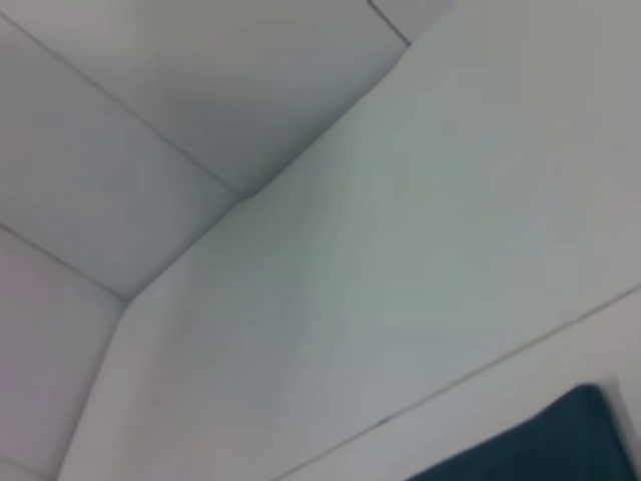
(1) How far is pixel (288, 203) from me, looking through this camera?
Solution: 90.9 centimetres
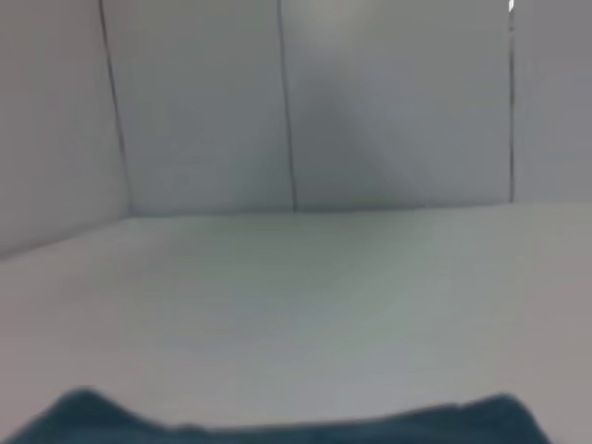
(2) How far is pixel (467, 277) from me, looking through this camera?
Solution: 57.4 centimetres
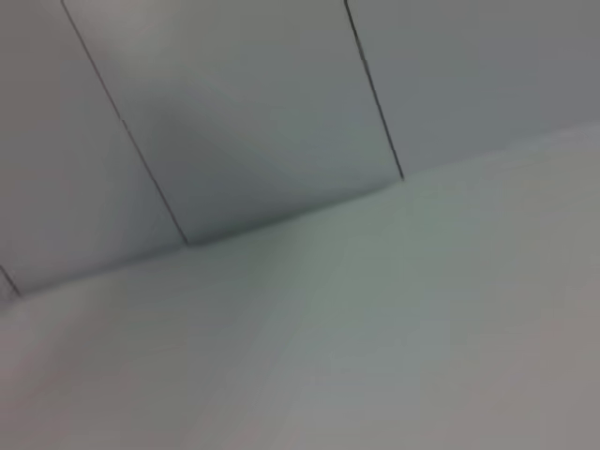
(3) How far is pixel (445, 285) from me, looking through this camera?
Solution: 56.6 centimetres
